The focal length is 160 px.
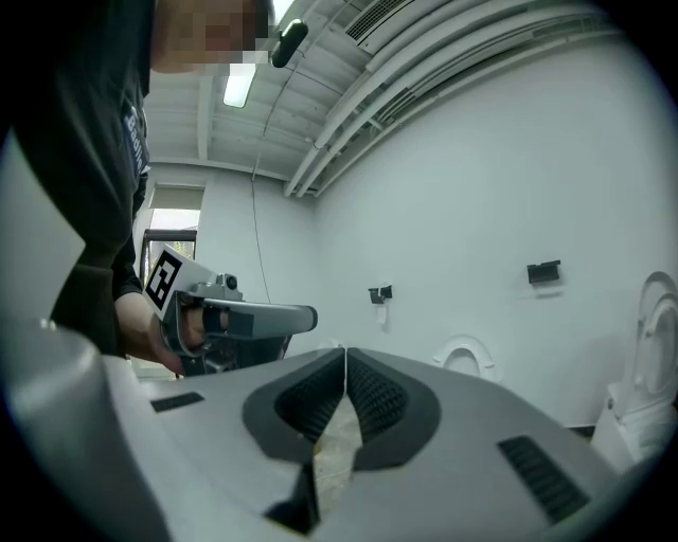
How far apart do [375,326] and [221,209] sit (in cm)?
228.8

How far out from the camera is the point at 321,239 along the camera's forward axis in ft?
7.425

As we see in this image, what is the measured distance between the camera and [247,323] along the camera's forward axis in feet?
0.371

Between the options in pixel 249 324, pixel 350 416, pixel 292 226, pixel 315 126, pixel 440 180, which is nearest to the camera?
pixel 249 324

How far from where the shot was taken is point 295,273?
208.2 centimetres

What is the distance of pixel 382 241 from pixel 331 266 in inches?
33.75

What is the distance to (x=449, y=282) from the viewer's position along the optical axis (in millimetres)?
962

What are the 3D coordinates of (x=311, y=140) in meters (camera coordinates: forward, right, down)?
(1.393, -0.324, -1.350)

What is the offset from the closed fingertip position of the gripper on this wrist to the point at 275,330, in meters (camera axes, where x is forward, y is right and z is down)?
(0.011, -0.047, -0.003)

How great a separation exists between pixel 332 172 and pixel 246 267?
68.68 inches

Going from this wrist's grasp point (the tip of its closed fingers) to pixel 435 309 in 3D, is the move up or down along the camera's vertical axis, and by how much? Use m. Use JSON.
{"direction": "down", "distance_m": 0.243}

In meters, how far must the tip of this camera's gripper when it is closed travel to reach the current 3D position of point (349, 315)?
1.736

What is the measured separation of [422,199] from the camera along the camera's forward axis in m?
1.113

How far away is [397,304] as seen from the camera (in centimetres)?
128.7

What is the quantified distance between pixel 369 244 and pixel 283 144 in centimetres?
171.3

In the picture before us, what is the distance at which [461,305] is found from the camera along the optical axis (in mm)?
893

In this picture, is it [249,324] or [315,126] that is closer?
[249,324]

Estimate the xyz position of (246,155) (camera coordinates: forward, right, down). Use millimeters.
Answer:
(1703, -1314, -1548)

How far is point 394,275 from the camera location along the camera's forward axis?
4.330ft

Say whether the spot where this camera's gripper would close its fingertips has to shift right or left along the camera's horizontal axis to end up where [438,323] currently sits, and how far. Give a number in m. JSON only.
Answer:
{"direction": "right", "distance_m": 0.689}

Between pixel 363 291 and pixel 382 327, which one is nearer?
pixel 382 327

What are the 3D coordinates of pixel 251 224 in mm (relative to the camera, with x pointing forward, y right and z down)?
(1874, -1188, -569)

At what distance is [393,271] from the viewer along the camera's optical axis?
133.1 centimetres

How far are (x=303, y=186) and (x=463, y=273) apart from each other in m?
2.122

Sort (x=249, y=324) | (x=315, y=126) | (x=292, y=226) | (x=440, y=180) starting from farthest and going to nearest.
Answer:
(x=292, y=226)
(x=315, y=126)
(x=440, y=180)
(x=249, y=324)

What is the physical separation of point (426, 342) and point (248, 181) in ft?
9.264

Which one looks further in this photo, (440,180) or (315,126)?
(315,126)
